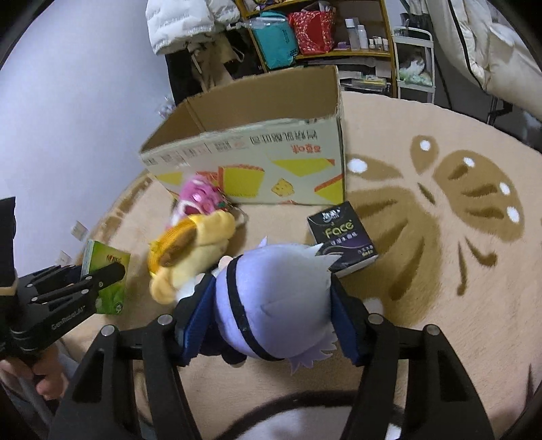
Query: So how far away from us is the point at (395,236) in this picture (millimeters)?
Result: Depth: 181 mm.
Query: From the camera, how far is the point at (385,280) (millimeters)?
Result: About 163 mm from the camera.
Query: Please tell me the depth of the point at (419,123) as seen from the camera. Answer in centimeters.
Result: That's 26.5 cm.
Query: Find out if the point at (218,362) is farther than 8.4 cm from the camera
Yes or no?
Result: Yes.
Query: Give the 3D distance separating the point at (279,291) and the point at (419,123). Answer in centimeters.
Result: It's about 37.4 cm.
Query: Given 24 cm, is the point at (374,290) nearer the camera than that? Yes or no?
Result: Yes.
